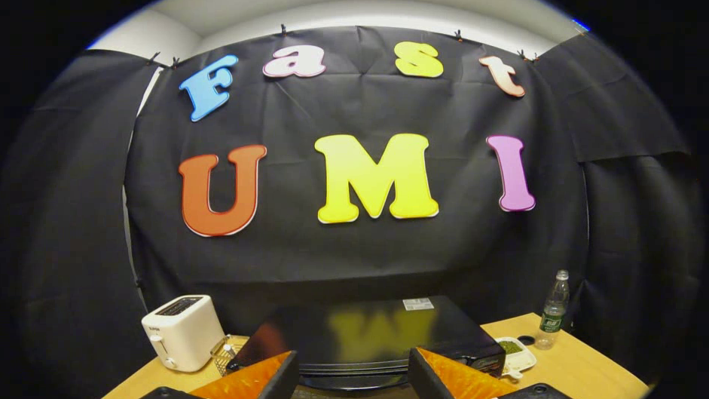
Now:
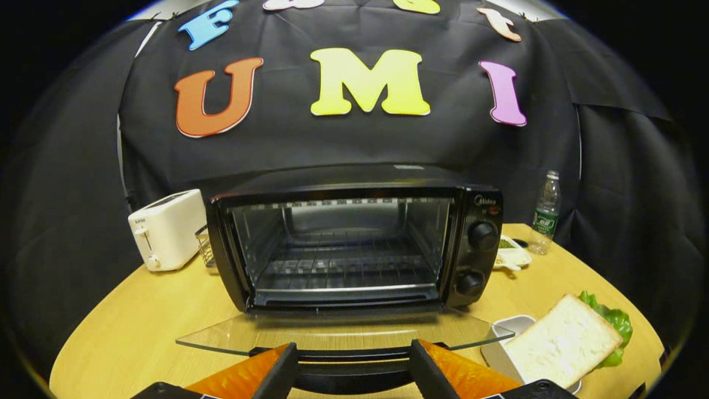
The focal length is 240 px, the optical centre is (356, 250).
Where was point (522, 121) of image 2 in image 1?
[531, 204]
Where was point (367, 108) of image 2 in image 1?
[374, 213]
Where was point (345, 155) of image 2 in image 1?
[354, 266]
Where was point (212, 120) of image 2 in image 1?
[219, 219]
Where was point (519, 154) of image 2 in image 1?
[528, 240]
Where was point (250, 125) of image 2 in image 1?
[257, 229]
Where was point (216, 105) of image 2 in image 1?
[222, 201]
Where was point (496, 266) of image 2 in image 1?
[502, 375]
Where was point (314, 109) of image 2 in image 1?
[321, 216]
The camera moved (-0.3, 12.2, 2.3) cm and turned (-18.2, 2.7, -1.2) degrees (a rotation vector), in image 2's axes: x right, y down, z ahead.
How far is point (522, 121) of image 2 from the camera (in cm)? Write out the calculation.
In image 1: (531, 204)
Lens distortion: too large to triangulate
Depth by eye: about 50.1 cm
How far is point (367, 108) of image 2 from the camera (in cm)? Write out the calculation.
In image 1: (374, 213)
Lens distortion: too large to triangulate
Depth by eye: about 49.9 cm
